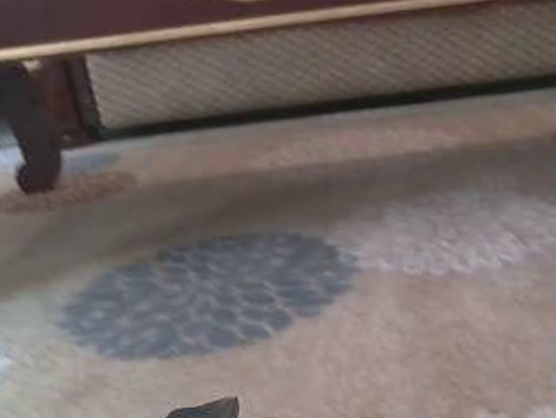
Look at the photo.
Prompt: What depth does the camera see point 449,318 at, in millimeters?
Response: Close to 691 mm.

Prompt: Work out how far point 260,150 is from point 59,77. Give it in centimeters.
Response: roughly 64.0 cm

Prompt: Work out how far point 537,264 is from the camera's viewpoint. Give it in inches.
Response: I'd say 30.6 in.

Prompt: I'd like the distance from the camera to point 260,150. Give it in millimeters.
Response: Estimated at 1628 mm.

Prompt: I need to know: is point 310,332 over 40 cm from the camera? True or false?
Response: true

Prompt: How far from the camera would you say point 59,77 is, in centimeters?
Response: That's 191.1 cm.

